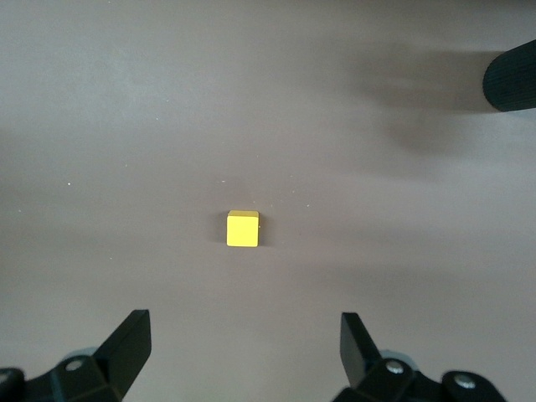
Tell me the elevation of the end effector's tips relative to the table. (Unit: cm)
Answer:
I'd estimate 40 centimeters.
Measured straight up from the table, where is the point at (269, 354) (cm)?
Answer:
Its height is 0 centimeters.
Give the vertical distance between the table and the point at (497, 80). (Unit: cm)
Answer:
Its height is 4 centimeters.
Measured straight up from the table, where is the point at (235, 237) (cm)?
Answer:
Its height is 5 centimeters.
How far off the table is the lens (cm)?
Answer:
It's 55 centimeters up.
